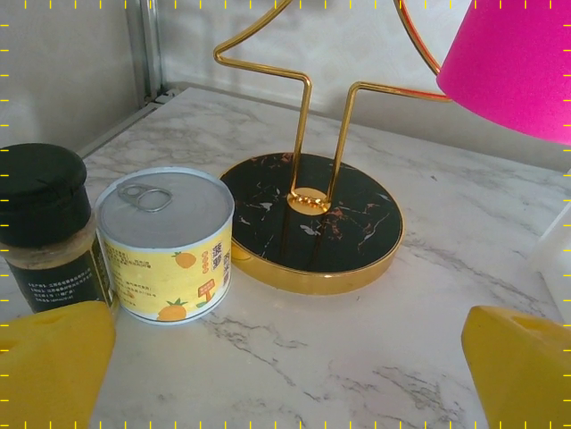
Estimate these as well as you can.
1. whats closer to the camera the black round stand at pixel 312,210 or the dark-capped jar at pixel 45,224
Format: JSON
{"value": "dark-capped jar"}
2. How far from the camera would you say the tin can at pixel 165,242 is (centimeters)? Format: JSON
{"value_cm": 17.7}
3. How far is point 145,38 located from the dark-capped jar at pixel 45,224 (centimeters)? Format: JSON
{"value_cm": 41.6}
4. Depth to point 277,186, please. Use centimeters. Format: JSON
{"value_cm": 29.2}
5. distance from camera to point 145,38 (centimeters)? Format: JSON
{"value_cm": 46.3}
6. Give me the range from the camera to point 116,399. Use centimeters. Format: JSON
{"value_cm": 17.2}
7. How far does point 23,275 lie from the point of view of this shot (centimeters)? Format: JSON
{"value_cm": 14.8}
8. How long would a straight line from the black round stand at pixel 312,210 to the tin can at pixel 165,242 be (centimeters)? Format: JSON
{"value_cm": 12.9}
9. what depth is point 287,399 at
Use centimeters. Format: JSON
{"value_cm": 18.2}
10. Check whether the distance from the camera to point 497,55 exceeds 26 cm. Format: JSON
{"value": false}
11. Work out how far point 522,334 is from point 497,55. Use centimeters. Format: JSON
{"value_cm": 10.3}
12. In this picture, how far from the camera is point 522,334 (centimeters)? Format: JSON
{"value_cm": 7.6}
